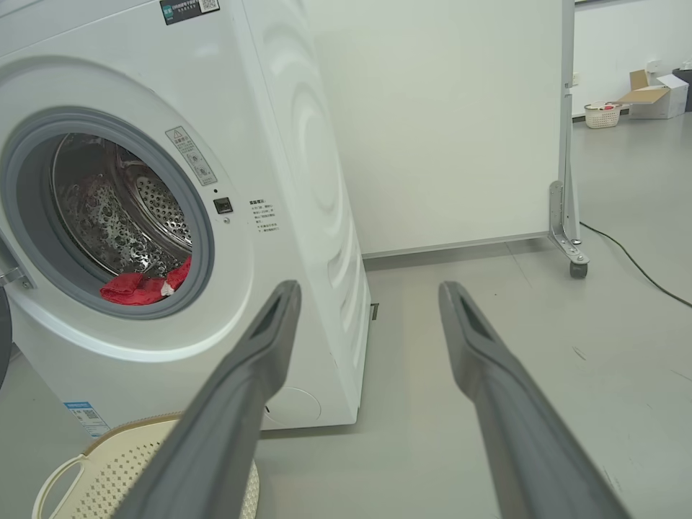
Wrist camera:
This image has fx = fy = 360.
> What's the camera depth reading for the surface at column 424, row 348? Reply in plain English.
0.79m.
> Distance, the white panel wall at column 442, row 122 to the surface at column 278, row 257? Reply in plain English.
Just about 0.64m.
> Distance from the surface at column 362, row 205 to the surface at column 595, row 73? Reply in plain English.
My estimate is 2.46m.
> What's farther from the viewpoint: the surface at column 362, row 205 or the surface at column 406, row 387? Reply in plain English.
The surface at column 362, row 205 sits farther back.
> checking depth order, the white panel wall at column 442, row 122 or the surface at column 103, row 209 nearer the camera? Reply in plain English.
The surface at column 103, row 209 sits closer.
